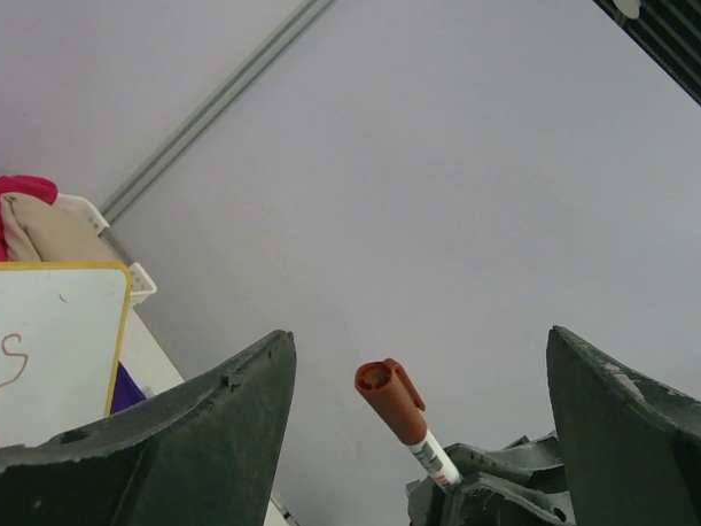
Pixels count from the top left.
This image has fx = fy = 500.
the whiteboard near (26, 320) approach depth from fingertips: 15 cm
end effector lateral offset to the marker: Left: 1 cm
